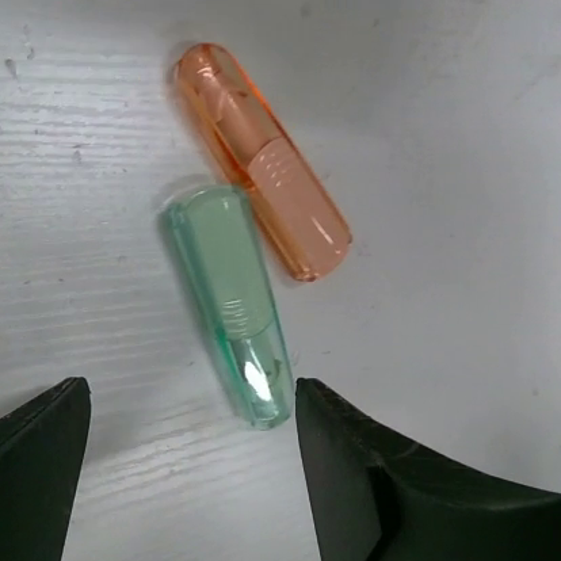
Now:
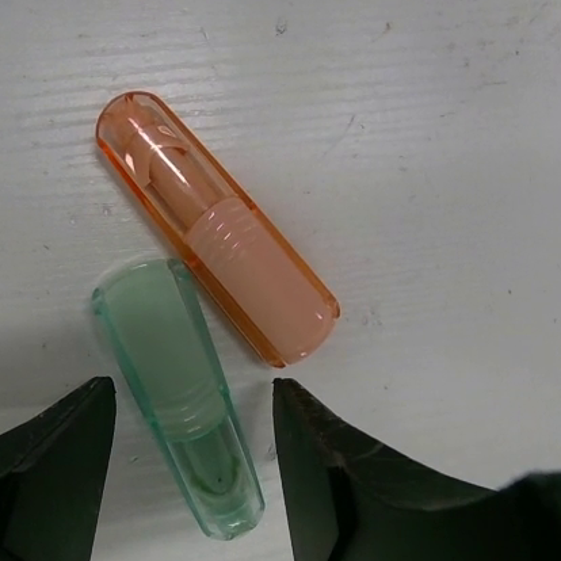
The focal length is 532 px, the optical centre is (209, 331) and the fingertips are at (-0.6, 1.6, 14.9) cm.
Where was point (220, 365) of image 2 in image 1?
[269, 279]
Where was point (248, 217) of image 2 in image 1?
[291, 156]
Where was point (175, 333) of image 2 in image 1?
[239, 247]
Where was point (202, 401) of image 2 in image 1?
[254, 308]
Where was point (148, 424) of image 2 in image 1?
[209, 325]
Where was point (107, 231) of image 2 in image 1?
[174, 161]
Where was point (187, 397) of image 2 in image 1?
[243, 303]
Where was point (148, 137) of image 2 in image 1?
[220, 82]
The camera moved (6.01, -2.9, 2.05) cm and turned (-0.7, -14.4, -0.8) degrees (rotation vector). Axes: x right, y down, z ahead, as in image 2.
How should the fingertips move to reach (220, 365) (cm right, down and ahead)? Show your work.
Match in image 1: (269, 279)
Lens distortion: small
Corrected for the turn = (269, 279) rotated by (0.7, 14.4, 0.8) degrees = (412, 271)
Parallax in x = 412 − 220 = 192 px
Pixels from centre = 412 − 209 = 203 px
Depth = (focal length × move right − pixels from centre × move ahead) ÷ parallax = (532 × 6.01 − 203 × 2.05) ÷ 192 = (3197.32 − 416.15) ÷ 192 = 2781.17 ÷ 192 = 14.5 cm
Right of the camera = (x − centre x) × depth ÷ focal length = (220 − 209) × 14.5 ÷ 532 = 0.3 cm
Down from the camera = (y − centre y) × depth ÷ focal length = (365 − 331) × 14.5 ÷ 532 = 0.9 cm
Offset = (right, down, depth) − fingertips = (0.3, 0.9, 14.5) − (-0.6, 1.6, 14.9) = (0.9, -0.7, -0.4) cm
Between the fingers? yes
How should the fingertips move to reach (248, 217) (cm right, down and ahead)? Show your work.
Match in image 1: (291, 156)
Lens distortion: small
Corrected for the turn = (291, 156) rotated by (0.7, 14.4, 0.8) degrees = (440, 137)
Parallax in x = 440 − 248 = 192 px
Pixels from centre = 440 − 209 = 231 px
Depth = (focal length × move right − pixels from centre × move ahead) ÷ parallax = (532 × 6.01 − 231 × 2.05) ÷ 192 = (3197.32 − 473.55) ÷ 192 = 2723.77 ÷ 192 = 14.2 cm
Right of the camera = (x − centre x) × depth ÷ focal length = (248 − 209) × 14.2 ÷ 532 = 1.0 cm
Down from the camera = (y − centre y) × depth ÷ focal length = (217 − 331) × 14.2 ÷ 532 = -3.0 cm
Offset = (right, down, depth) − fingertips = (1.0, -3.0, 14.2) − (-0.6, 1.6, 14.9) = (1.6, -4.6, -0.7) cm
Between the fingers? no
